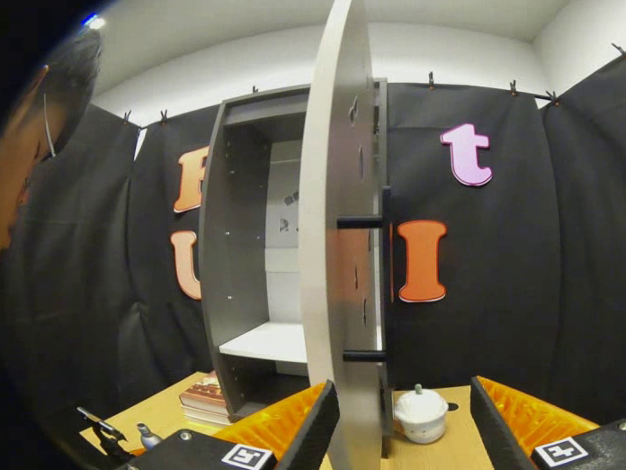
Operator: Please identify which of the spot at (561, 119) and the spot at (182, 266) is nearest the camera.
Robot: the spot at (561, 119)
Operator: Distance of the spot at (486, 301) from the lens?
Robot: 35.5 centimeters
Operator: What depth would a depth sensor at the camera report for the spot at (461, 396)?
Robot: 30.5 centimeters
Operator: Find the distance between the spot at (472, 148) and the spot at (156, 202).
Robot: 62.2 centimeters
